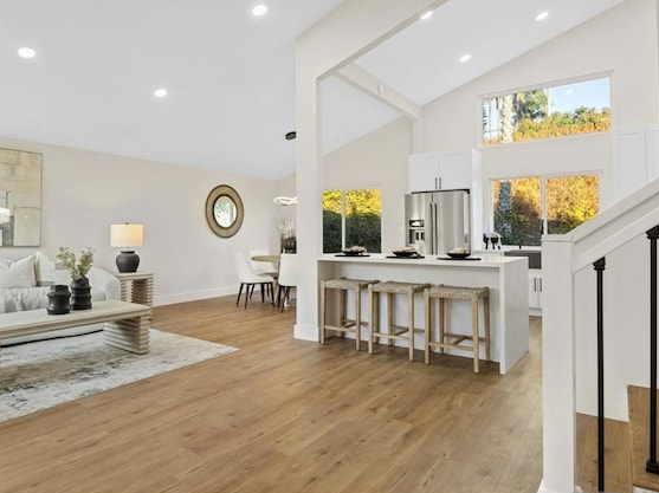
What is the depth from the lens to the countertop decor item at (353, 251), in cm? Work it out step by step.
Edges: (341, 251), (366, 250)
Real size across the line of sight ≈ 27.3 cm
Size in pixels = √((366 - 341)² + (251 - 250)²) = 25 px
Focal length ≈ 420 px
Depth = focal length · real size / size in pixels = 420 · 27.3 / 25 = 458.6 cm
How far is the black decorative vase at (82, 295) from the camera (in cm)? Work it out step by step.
Edges: (80, 277), (81, 310)
Real size across the line of sight ≈ 29.5 cm
Size in pixels = √((81 - 80)² + (310 - 277)²) = 33 px
Depth = focal length · real size / size in pixels = 420 · 29.5 / 33 = 375.5 cm
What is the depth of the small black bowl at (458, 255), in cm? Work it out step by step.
Edges: (446, 255), (470, 255)
Real size across the line of sight ≈ 22.1 cm
Size in pixels = 470 - 446 = 24 px
Depth = focal length · real size / size in pixels = 420 · 22.1 / 24 = 386.8 cm
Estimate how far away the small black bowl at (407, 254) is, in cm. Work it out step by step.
Edges: (392, 254), (419, 254)
Real size across the line of sight ≈ 25.9 cm
Size in pixels = 419 - 392 = 27 px
Depth = focal length · real size / size in pixels = 420 · 25.9 / 27 = 402.9 cm
